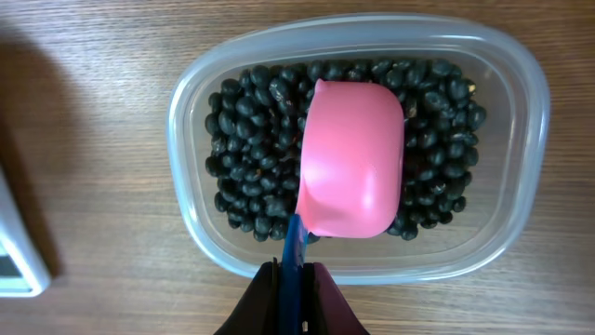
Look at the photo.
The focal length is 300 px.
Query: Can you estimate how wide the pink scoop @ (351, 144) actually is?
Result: Something like 4.4 cm.
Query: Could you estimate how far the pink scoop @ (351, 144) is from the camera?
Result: Maybe 12.5 cm.
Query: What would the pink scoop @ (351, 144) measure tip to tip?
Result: I'd say 6.8 cm.
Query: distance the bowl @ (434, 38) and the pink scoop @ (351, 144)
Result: roughly 5.2 cm
